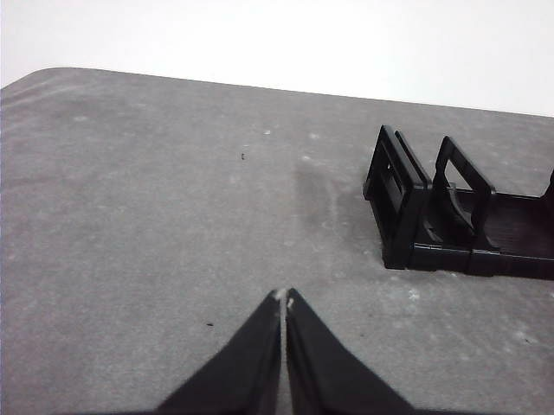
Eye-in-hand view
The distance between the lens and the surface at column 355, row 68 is 27.4 in.
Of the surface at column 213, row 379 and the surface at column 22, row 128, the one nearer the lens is the surface at column 213, row 379.
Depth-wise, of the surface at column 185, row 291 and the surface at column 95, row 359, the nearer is the surface at column 95, row 359.
